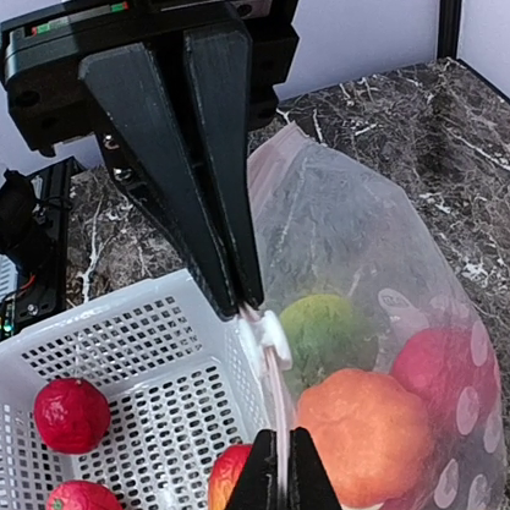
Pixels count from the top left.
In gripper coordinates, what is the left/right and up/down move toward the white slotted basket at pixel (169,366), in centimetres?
left by 11.1 cm, down by 19.6 cm

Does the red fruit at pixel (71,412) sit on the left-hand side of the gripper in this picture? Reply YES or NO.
YES

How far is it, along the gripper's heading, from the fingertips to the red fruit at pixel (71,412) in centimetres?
about 14.7 cm

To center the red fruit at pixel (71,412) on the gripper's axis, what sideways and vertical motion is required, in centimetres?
left by 18.1 cm, down by 18.3 cm

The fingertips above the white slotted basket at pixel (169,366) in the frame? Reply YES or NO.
NO

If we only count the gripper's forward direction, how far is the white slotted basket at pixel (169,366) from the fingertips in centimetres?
about 23.0 cm

